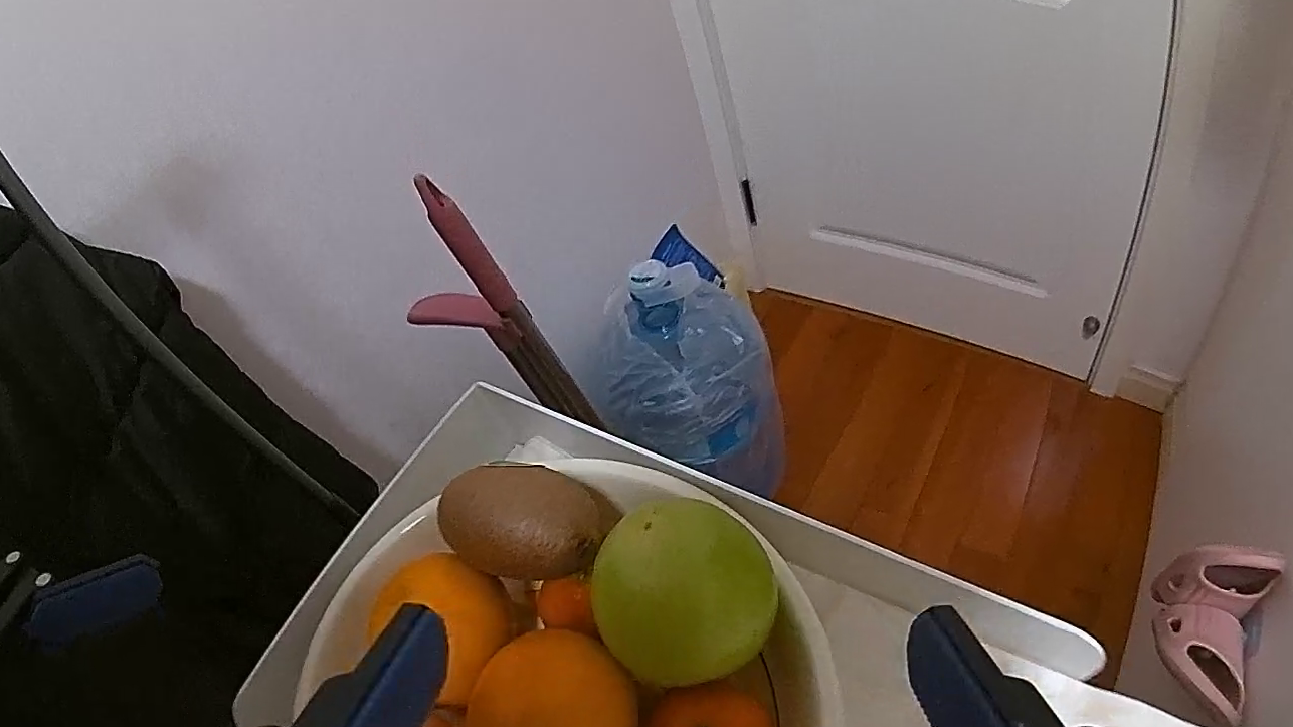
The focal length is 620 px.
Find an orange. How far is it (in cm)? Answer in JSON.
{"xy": [555, 722], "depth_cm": 15.1}
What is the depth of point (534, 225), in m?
0.839
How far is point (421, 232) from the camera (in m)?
0.689
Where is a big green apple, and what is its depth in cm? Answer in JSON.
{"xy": [686, 591], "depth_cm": 15.8}
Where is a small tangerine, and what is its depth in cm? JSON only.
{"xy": [707, 726], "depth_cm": 16.4}
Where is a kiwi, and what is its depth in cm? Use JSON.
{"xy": [525, 518], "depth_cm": 18.7}
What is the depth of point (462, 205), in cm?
72.3
